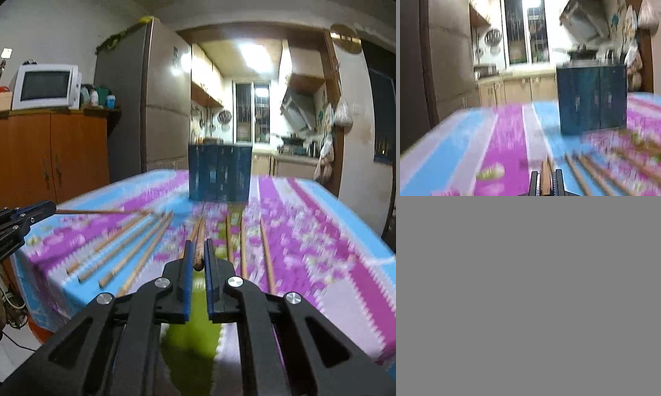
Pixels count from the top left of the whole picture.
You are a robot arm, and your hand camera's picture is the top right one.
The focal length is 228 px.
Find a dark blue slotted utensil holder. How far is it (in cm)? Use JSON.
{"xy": [592, 98], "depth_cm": 43.0}
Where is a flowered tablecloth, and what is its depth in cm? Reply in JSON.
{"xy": [457, 161], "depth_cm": 36.6}
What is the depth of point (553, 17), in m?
3.620
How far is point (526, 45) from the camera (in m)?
3.746
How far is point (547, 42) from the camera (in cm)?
378.5
